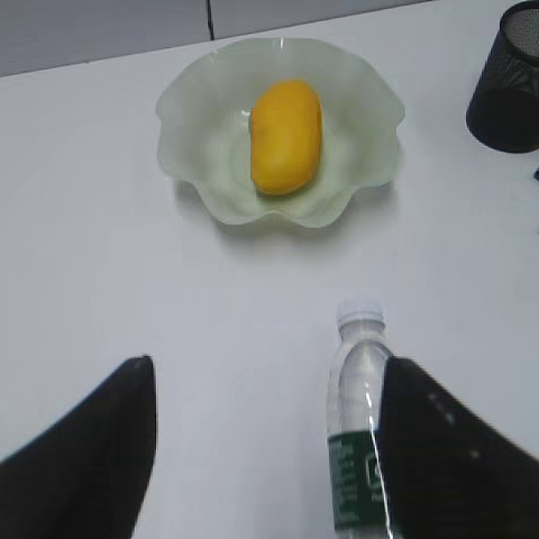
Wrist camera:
What is the distance that the fingertips are from the plate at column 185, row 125?
A) 666 millimetres
B) 244 millimetres
C) 403 millimetres
D) 1102 millimetres
C)
Compute the distance between the fingertips and the pen holder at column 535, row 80.
A) 920 millimetres
B) 419 millimetres
C) 191 millimetres
B)
Is the fingertip distance to the mango shorter than 200 millimetres?
A) No
B) Yes
A)
